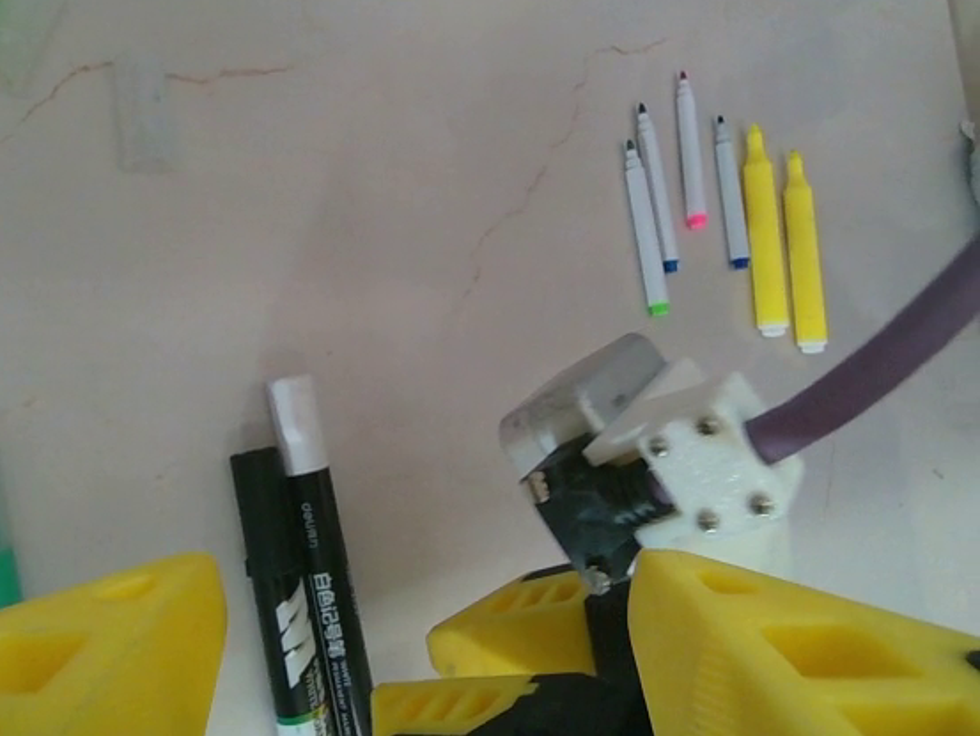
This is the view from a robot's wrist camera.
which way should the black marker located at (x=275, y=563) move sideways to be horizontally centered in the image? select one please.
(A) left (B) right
(B)
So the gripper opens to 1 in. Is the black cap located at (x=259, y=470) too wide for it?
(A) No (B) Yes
(A)
